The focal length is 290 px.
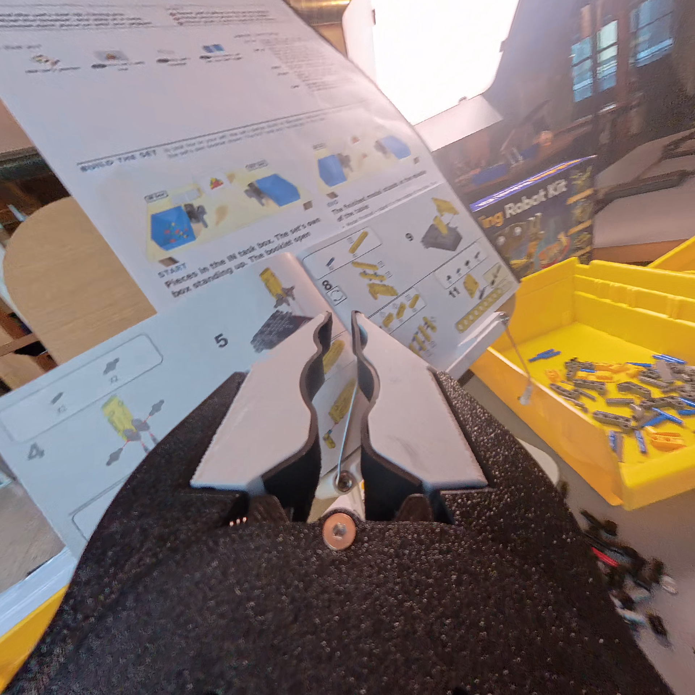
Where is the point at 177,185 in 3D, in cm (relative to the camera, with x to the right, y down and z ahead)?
(-11.1, -10.5, 19.0)

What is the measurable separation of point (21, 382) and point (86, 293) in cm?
241.5

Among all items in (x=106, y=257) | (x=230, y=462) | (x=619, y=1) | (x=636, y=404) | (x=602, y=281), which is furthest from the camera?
(x=619, y=1)

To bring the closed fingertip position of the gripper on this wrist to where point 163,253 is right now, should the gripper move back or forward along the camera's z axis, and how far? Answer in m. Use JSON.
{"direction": "forward", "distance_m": 0.023}

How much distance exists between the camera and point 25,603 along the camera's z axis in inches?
30.96

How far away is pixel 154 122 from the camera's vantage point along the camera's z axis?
0.198 m

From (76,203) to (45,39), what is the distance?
14.5 centimetres

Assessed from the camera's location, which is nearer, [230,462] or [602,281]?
[230,462]

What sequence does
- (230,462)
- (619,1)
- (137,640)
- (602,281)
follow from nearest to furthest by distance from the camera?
(137,640)
(230,462)
(602,281)
(619,1)

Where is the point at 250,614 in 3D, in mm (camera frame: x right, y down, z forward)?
(-14, 39, 43)

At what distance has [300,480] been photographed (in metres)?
0.071

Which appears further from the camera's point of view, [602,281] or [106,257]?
[602,281]

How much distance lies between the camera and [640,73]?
3506 millimetres

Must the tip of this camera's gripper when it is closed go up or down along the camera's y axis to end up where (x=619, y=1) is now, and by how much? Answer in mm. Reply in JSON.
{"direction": "up", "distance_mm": 4265}

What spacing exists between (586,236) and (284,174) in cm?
50.9

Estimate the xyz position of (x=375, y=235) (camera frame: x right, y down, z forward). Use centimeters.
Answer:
(2.3, -9.0, 23.5)

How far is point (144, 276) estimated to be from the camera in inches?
6.64

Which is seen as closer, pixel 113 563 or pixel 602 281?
pixel 113 563

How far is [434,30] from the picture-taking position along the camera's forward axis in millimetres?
398

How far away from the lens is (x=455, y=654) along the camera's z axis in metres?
0.039

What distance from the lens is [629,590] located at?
20.2 centimetres

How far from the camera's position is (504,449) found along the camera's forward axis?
72 mm

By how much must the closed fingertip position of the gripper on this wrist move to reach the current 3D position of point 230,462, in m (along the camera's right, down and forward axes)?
(-0.027, 0.041, -0.085)

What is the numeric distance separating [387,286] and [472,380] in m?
0.294

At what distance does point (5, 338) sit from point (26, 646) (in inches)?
88.02

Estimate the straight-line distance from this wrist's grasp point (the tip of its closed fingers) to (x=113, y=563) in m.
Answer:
0.121

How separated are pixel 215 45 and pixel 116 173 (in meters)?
0.171
